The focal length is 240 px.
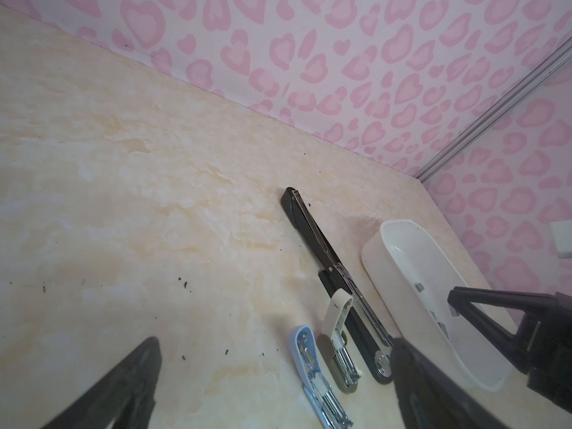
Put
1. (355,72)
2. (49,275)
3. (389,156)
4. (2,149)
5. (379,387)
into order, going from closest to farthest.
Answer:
1. (49,275)
2. (2,149)
3. (379,387)
4. (355,72)
5. (389,156)

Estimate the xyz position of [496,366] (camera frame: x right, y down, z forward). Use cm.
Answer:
(30.7, 20.7, 36.9)

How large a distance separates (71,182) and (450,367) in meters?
0.507

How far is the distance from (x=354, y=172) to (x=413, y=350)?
58.6cm

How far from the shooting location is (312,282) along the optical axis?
352 mm

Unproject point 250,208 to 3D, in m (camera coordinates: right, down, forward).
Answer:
(-0.057, -0.009, 0.374)

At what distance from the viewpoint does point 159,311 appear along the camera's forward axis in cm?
23.0

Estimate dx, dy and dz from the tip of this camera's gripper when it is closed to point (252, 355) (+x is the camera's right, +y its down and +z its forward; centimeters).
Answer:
(-3.0, 8.8, 15.8)

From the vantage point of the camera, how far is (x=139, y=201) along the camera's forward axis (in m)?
0.285

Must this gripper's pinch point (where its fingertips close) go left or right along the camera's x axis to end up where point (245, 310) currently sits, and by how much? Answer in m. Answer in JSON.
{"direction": "left", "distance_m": 0.041}

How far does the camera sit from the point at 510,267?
675 mm

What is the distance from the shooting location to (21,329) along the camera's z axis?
174mm

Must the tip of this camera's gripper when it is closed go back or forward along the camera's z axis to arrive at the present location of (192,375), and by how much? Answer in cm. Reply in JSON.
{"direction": "forward", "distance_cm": 12.1}

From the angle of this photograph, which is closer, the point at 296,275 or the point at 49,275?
the point at 49,275

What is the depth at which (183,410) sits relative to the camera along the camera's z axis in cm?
19.8

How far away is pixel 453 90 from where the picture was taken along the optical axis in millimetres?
674

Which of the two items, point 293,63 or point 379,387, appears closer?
point 379,387

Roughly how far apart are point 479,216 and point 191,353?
33.82 inches

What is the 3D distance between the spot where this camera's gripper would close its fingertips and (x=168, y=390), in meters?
0.168

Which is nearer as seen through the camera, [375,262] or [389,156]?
[375,262]

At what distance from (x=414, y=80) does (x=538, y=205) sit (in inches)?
17.10

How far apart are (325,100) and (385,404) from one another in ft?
1.916

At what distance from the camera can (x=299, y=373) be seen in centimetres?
25.9

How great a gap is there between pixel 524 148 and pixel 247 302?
84.5 cm

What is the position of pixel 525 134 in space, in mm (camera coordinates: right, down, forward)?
(650, -203, 692)

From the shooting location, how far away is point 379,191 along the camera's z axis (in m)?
0.648

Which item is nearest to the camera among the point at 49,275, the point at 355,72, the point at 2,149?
the point at 49,275
